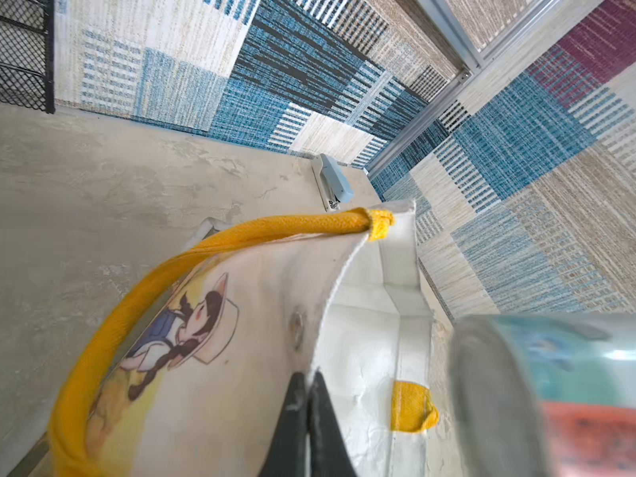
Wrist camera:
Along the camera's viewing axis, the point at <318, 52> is 0.48 m out.
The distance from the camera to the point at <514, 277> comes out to 0.64 m.
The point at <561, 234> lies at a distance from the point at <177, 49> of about 0.79 m.
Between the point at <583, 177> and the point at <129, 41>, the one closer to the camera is the point at <129, 41>.
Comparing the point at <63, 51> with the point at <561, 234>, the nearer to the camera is the point at <63, 51>.
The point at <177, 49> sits 0.38 m from the camera.
